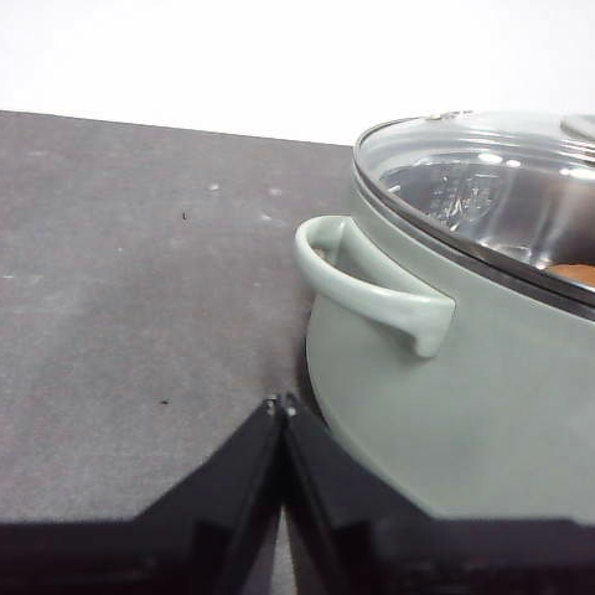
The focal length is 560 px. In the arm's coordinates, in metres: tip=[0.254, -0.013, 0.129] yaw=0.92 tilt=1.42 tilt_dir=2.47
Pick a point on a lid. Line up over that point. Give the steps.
Lid: pixel (559, 205)
Spot straight below the gripper: below the image
Gap right in the image: about 0.168 m
Gap up in the image: about 0.217 m
Image right, in the arm's axes = (cos(yaw), sin(yaw)) = (cos(0.92), sin(0.92)) = (0.606, 0.796)
Image up, in the arm's axes = (-sin(yaw), cos(yaw)) = (-0.796, 0.606)
Move = gap right * image right + gap up * image up = 0.168 * (0.606, 0.796) + 0.217 * (-0.796, 0.606) = (-0.071, 0.265) m
Goal = tip + move = (0.254, -0.013) + (-0.071, 0.265) = (0.183, 0.252) m
Distance to move = sqrt((-0.071)^2 + 0.265^2) = 0.274 m
Lined up to begin with (within 0.02 m)? 0.274 >= 0.02, so no
